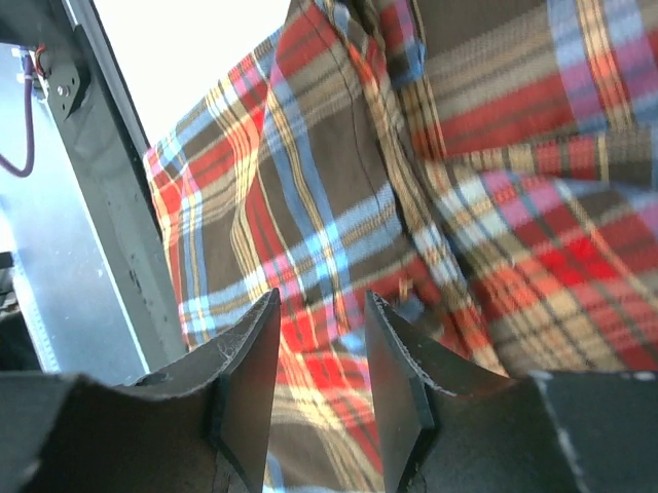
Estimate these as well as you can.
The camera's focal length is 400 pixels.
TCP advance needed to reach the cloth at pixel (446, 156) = 4.1 cm
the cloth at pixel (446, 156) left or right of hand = right
